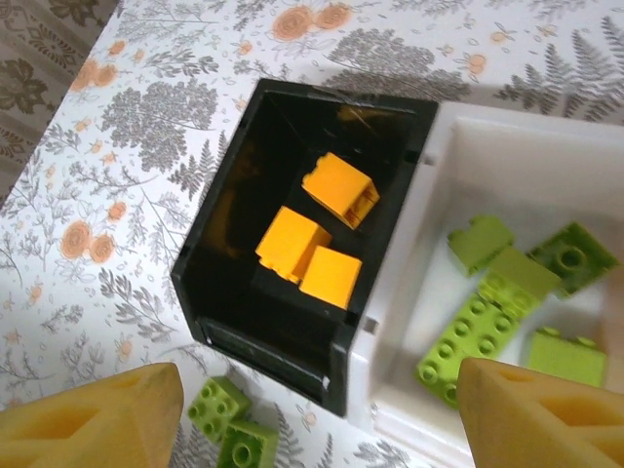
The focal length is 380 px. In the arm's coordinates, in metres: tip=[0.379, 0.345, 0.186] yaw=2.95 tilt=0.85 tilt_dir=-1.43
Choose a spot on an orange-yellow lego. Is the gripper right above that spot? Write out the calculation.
Orange-yellow lego: at (343, 189)
Going straight down, the gripper lands at: (409, 375)
Offset right in the image ≈ -0.027 m
Offset up in the image ≈ 0.117 m
Image right, in the arm's axes = (cos(yaw), sin(yaw)) = (cos(2.95), sin(2.95)) = (-0.982, 0.190)
Image up, in the arm's axes = (-sin(yaw), cos(yaw)) = (-0.190, -0.982)
Move = offset right × image right + offset up × image up = -0.027 × (-0.982, 0.190) + 0.117 × (-0.190, -0.982) = (0.004, -0.120) m
New position = tip + move = (0.379, 0.345) + (0.004, -0.120) = (0.383, 0.225) m
Distance to move = √(0.004² + (-0.120)²) = 0.120 m
Lined up (within 0.02 m)? 0.120 ≥ 0.02, so no
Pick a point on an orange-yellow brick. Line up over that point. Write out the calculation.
Orange-yellow brick: at (330, 277)
Going straight down, the gripper lands at: (409, 375)
Offset right in the image ≈ -0.039 m
Offset up in the image ≈ 0.060 m
Image right, in the arm's axes = (cos(yaw), sin(yaw)) = (cos(2.95), sin(2.95)) = (-0.982, 0.190)
Image up, in the arm's axes = (-sin(yaw), cos(yaw)) = (-0.190, -0.982)
Move = offset right × image right + offset up × image up = -0.039 × (-0.982, 0.190) + 0.060 × (-0.190, -0.982) = (0.027, -0.066) m
New position = tip + move = (0.379, 0.345) + (0.027, -0.066) = (0.406, 0.279) m
Distance to move = √(0.027² + (-0.066)²) = 0.071 m
Lined up to begin with (within 0.02 m)? 0.071 ≥ 0.02, so no
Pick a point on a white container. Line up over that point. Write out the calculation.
White container: at (542, 173)
Going straight down, the gripper lands at: (409, 375)
Offset right in the image ≈ 0.089 m
Offset up in the image ≈ 0.103 m
Image right, in the arm's axes = (cos(yaw), sin(yaw)) = (cos(2.95), sin(2.95)) = (-0.982, 0.190)
Image up, in the arm's axes = (-sin(yaw), cos(yaw)) = (-0.190, -0.982)
Move = offset right × image right + offset up × image up = 0.089 × (-0.982, 0.190) + 0.103 × (-0.190, -0.982) = (-0.107, -0.084) m
New position = tip + move = (0.379, 0.345) + (-0.107, -0.084) = (0.272, 0.261) m
Distance to move = √((-0.107)² + (-0.084)²) = 0.136 m
Lined up to begin with (within 0.02 m)? 0.136 ≥ 0.02, so no
